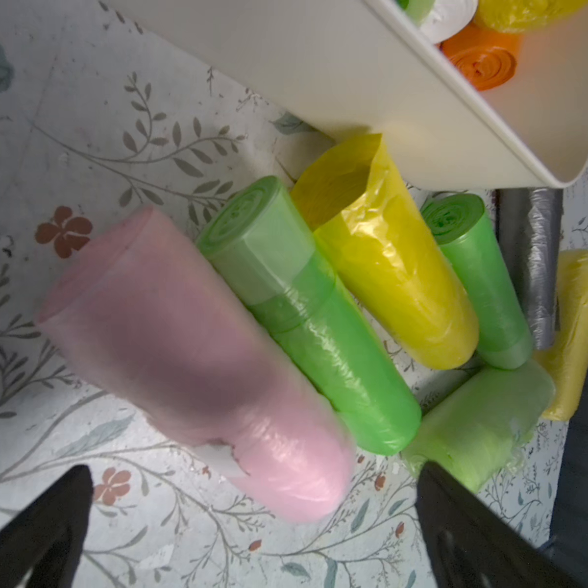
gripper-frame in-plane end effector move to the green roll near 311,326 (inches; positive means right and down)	1, -1
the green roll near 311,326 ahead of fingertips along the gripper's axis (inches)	2
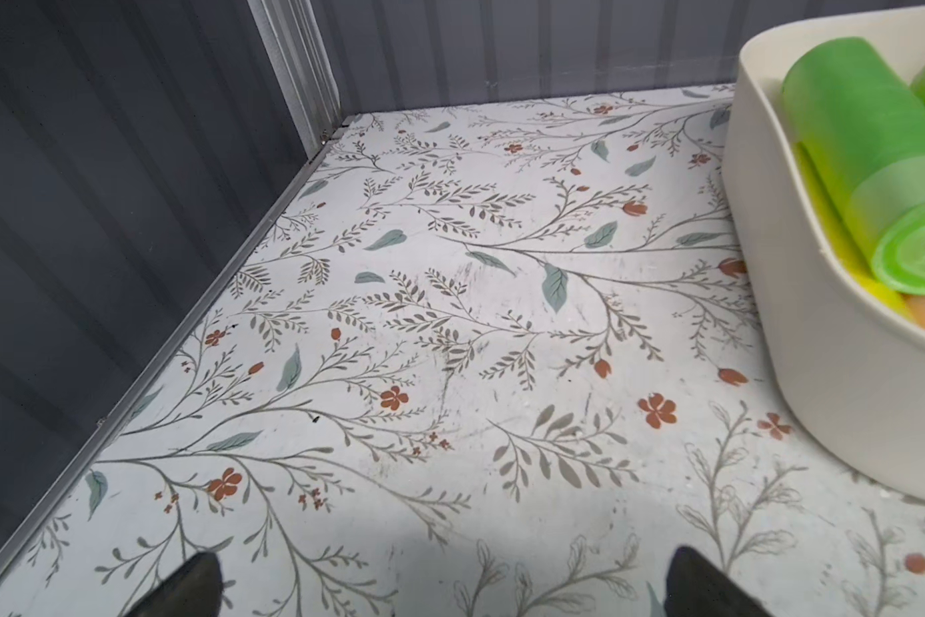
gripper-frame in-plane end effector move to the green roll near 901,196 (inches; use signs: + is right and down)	7, -2
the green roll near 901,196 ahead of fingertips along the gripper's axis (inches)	4
